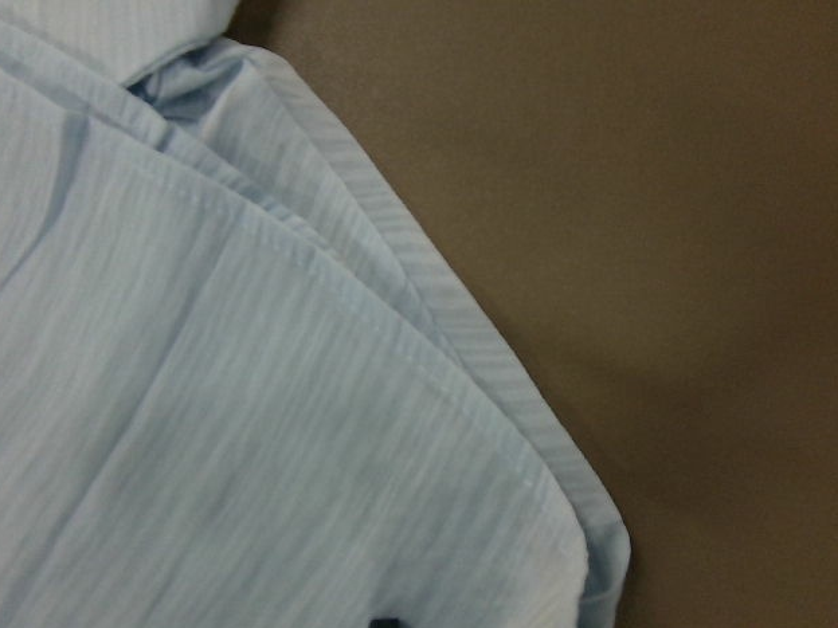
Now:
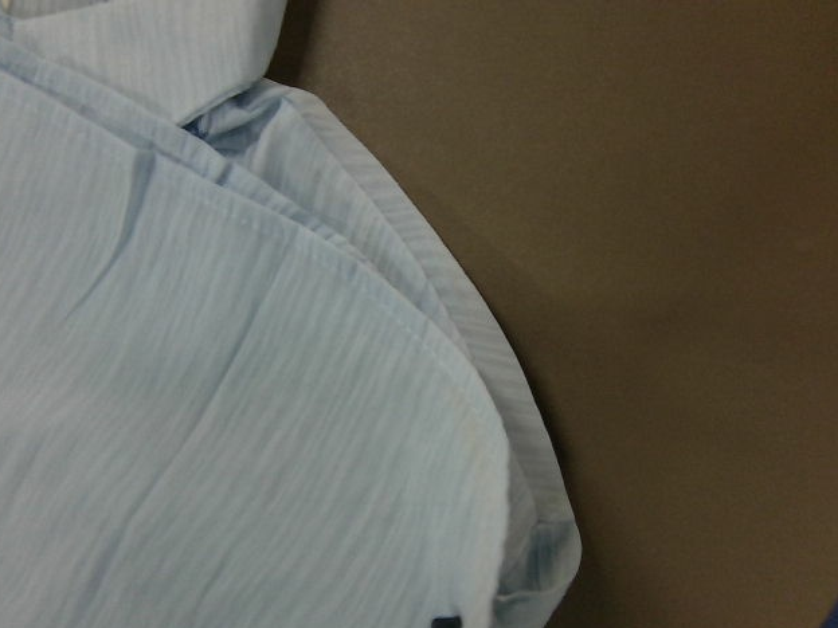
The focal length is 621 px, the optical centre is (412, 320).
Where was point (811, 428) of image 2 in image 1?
out of view
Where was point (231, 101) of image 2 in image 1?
[185, 59]
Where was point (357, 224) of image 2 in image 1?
[326, 209]
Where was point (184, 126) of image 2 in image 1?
[129, 87]
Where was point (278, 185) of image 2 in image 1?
[231, 157]
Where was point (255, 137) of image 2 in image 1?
[212, 103]
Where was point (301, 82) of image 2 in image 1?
[264, 44]
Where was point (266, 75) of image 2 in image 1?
[227, 34]
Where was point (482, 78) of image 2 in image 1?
[469, 45]
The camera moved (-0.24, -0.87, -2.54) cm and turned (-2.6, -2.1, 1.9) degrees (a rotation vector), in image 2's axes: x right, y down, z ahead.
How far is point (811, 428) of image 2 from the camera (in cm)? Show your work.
Same point in image 1: out of view, so can't triangulate
Depth ≈ 16.8 cm
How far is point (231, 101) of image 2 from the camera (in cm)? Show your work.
Same point in image 1: (185, 59)
Lens distortion: small
Without the rotation = (185, 59) rotated by (2.6, 2.1, -1.9) degrees = (197, 36)
Parallax in y = 36 - 101 = -65 px
Pixels from centre = 36 - 320 = -284 px
Depth = (focal length · move down - pixels from centre · move ahead) / parallax = (621 · (-0.87) - (-284) · (-2.54)) / (-65) = (-540.27 - 721.36) / (-65) = -1261.63 / (-65) = 19.4 cm
